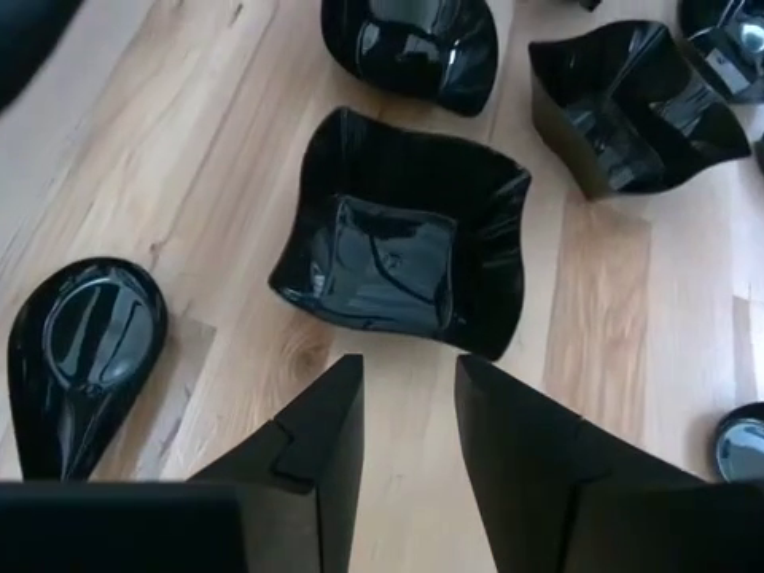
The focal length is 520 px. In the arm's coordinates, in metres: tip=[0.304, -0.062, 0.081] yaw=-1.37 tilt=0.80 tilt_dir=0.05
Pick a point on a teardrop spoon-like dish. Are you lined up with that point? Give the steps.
Teardrop spoon-like dish: pixel (81, 344)
Going straight down, the gripper lands at: (358, 446)
Offset right in the picture: about -0.098 m
Offset up in the picture: about 0.029 m
Picture right, in the arm's axes = (cos(yaw), sin(yaw)) = (cos(-1.37), sin(-1.37)) = (0.199, -0.980)
Picture up, in the arm's axes = (-sin(yaw), cos(yaw)) = (0.980, 0.199)
Move = offset right * picture right + offset up * picture up = -0.098 * (0.199, -0.980) + 0.029 * (0.980, 0.199) = (0.009, 0.102) m
Target = tip + move = (0.304, -0.062) + (0.009, 0.102) = (0.313, 0.040) m
Distance to move = sqrt(0.009^2 + 0.102^2) = 0.102 m
Lined up (within 0.02 m)? 0.102 >= 0.02, so no
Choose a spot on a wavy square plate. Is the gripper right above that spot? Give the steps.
Wavy square plate: pixel (401, 239)
Going straight down, the gripper lands at: (358, 446)
Offset right in the picture: about 0.018 m
Offset up in the picture: about 0.086 m
Picture right, in the arm's axes = (cos(yaw), sin(yaw)) = (cos(-1.37), sin(-1.37)) = (0.199, -0.980)
Picture up, in the arm's axes = (-sin(yaw), cos(yaw)) = (0.980, 0.199)
Move = offset right * picture right + offset up * picture up = 0.018 * (0.199, -0.980) + 0.086 * (0.980, 0.199) = (0.088, -0.001) m
Target = tip + move = (0.304, -0.062) + (0.088, -0.001) = (0.392, -0.063) m
Distance to move = sqrt(0.088^2 + (-0.001)^2) = 0.088 m
Lined up (within 0.02 m)? 0.088 >= 0.02, so no
